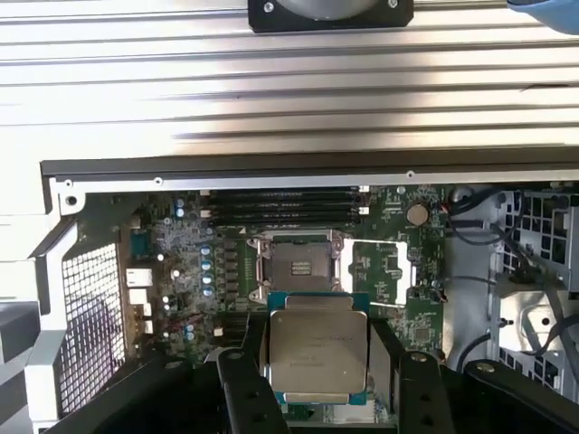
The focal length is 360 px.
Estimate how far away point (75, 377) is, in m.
0.24
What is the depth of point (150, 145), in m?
0.19
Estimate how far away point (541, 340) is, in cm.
27.6
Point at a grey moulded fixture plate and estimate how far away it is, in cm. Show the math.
Pixel: (270, 15)
Endpoints: (249, 16), (412, 16)
Span in pixels = 412 - 249 = 163 px
Real span ~ 8.2 cm
Depth = focal length * real span / span in pixels = 360 * 8.2 / 163 = 18.1 cm
